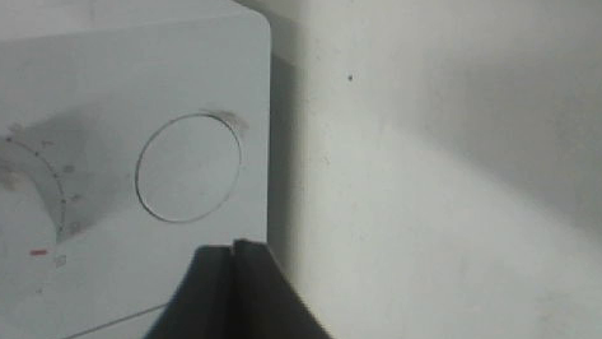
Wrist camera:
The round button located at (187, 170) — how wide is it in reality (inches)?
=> 1.4 in
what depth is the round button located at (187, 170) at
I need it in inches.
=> 7.5 in
